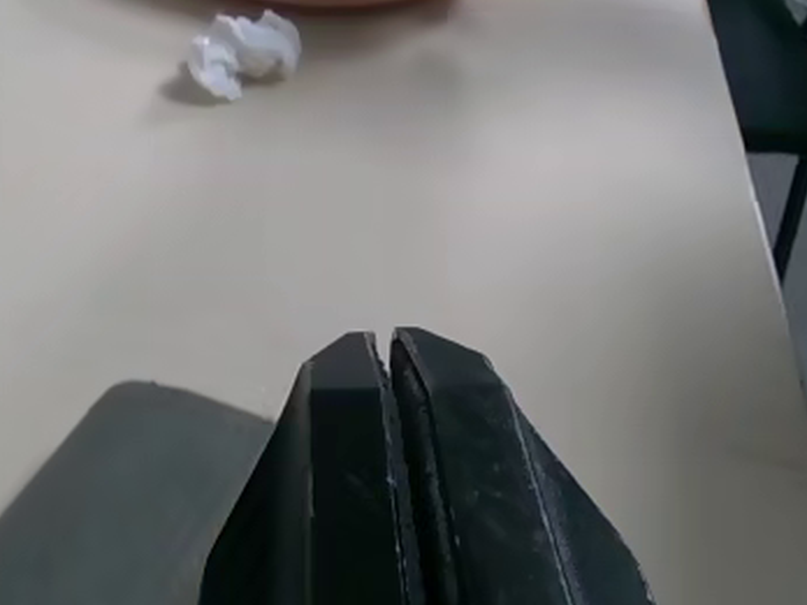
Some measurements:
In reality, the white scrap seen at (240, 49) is 2.3 cm wide.
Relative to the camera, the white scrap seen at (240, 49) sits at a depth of 33.5 cm.
